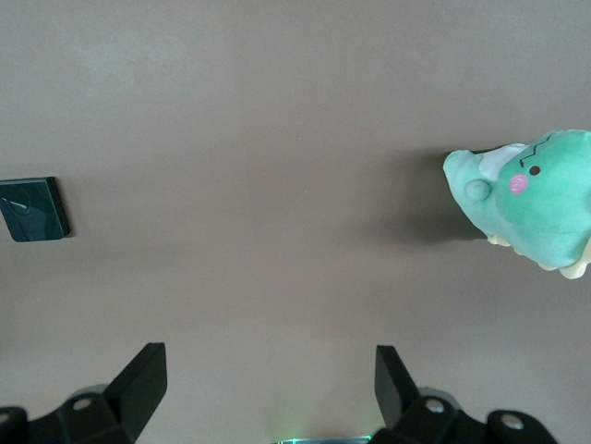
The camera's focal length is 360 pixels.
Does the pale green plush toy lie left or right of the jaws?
right
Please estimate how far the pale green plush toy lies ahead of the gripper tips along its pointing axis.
about 15.6 centimetres
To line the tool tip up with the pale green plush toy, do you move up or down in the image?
up
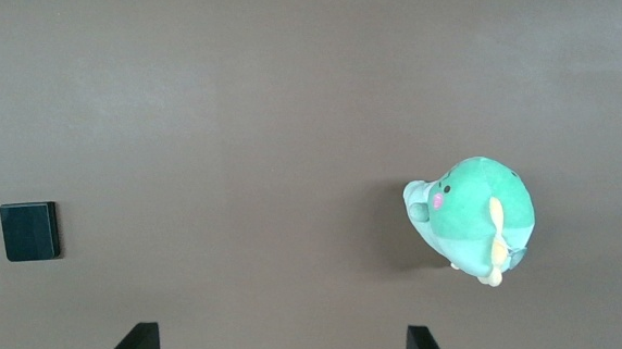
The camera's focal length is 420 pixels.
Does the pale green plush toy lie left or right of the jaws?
right
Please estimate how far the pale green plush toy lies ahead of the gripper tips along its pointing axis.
about 24.4 centimetres
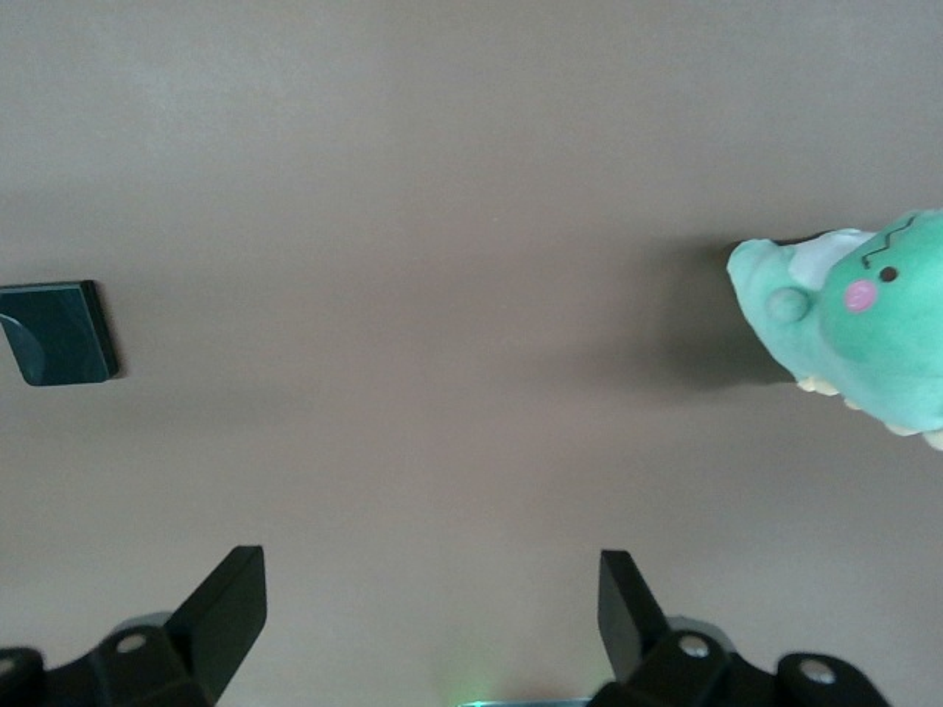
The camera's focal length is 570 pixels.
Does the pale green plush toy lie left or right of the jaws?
right
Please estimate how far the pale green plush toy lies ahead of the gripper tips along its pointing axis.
about 16.3 centimetres
